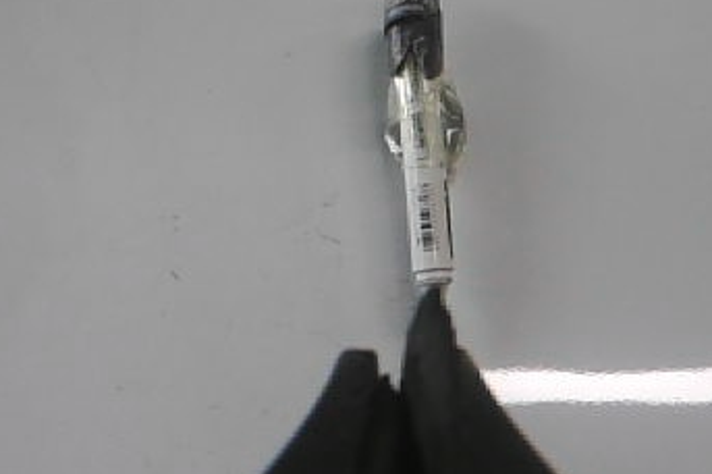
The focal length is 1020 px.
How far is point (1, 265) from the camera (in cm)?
37.2
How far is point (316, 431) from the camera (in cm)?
10.2
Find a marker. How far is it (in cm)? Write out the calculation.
Location: (424, 142)
Edge pixels: (387, 125), (463, 125)
Apparent size = 463 − 387 = 76 px
Real size ≈ 2.9 cm
Depth = focal length × real size / apparent size = 1020 × 2.9 / 76 = 38.9 cm
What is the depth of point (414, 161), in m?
0.358
